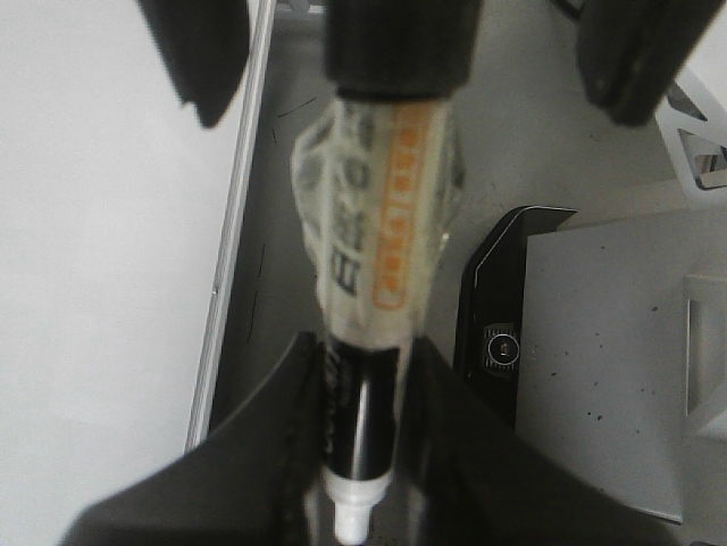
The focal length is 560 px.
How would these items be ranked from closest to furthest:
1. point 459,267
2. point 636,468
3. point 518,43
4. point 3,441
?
point 3,441 → point 636,468 → point 459,267 → point 518,43

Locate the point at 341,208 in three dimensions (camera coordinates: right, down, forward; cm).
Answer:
(-0.4, -0.6, 8.4)

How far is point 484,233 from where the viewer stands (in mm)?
1090

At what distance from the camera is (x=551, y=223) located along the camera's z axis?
947 mm

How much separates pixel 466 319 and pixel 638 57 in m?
0.964

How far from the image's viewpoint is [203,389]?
0.423m

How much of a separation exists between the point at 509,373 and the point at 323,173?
847 mm

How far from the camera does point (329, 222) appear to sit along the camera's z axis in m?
0.087

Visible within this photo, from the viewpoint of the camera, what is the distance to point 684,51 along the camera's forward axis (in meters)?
0.073

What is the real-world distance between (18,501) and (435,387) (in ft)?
1.089

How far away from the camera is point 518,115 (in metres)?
1.138

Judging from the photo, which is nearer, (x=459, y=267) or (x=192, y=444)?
(x=192, y=444)

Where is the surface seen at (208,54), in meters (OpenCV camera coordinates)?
(-0.022, -0.027, 0.078)

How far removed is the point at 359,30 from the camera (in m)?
0.070

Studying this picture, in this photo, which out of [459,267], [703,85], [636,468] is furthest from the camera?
[459,267]

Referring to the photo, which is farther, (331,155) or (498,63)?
(498,63)

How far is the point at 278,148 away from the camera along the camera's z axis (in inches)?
45.69

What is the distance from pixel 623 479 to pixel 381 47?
0.626 meters

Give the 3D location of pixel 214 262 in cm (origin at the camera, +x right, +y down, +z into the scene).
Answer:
(-11.8, 1.1, 43.6)

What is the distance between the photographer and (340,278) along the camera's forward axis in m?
0.089

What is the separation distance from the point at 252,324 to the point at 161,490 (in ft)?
3.471

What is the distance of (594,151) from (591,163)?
0.082 ft

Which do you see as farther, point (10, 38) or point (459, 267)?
point (459, 267)
